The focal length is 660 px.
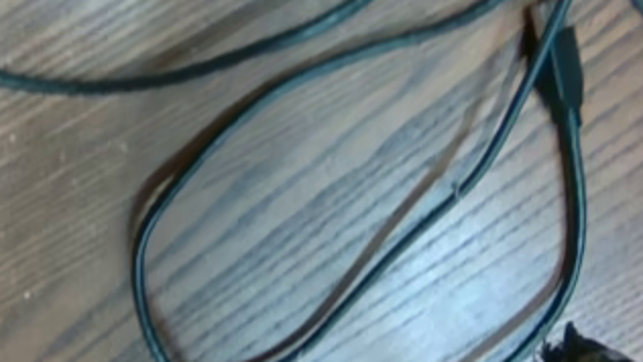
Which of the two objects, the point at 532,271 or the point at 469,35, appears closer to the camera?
the point at 469,35

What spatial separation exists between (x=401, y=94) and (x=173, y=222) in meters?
0.095

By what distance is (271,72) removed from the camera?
0.751 ft

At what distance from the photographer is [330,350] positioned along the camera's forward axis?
270 millimetres

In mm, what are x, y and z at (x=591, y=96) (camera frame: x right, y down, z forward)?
(97, -31, 253)

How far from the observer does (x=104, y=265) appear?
0.242 m

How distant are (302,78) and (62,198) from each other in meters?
0.096

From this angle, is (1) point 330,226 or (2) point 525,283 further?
(2) point 525,283

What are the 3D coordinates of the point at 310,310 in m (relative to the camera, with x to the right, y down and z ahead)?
(-0.005, 0.050, 0.262)

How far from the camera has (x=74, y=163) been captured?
0.745 feet

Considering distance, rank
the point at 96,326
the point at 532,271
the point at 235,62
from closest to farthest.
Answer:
the point at 235,62 < the point at 96,326 < the point at 532,271

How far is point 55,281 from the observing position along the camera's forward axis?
9.47 inches

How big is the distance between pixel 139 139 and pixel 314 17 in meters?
0.075

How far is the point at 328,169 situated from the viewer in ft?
0.802

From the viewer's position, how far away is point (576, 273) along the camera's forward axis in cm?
27.4

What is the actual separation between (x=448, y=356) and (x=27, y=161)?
7.13 inches

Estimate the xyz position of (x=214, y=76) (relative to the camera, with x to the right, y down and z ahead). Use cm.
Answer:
(-3.7, -3.6, 22.6)

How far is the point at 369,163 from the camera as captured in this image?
0.808ft

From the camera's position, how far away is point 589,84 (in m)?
0.251

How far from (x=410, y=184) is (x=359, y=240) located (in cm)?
2.9

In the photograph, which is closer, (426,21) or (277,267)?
(426,21)

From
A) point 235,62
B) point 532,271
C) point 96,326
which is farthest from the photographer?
point 532,271
